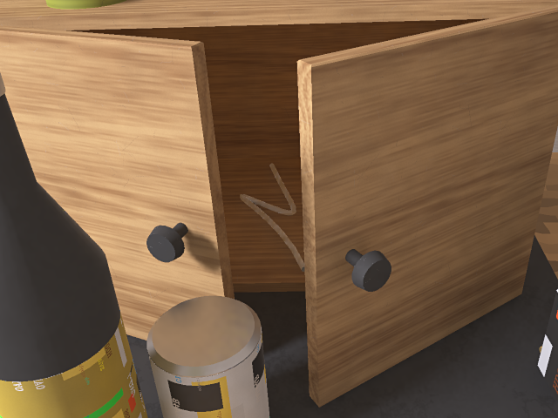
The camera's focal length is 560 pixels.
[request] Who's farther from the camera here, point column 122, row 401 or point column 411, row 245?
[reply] point column 411, row 245
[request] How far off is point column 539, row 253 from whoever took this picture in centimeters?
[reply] 59.9 centimeters
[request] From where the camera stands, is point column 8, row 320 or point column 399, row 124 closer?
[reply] point column 8, row 320
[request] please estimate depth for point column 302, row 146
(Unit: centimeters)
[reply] 33.6 centimeters
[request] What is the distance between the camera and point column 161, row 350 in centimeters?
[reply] 35.4 centimeters
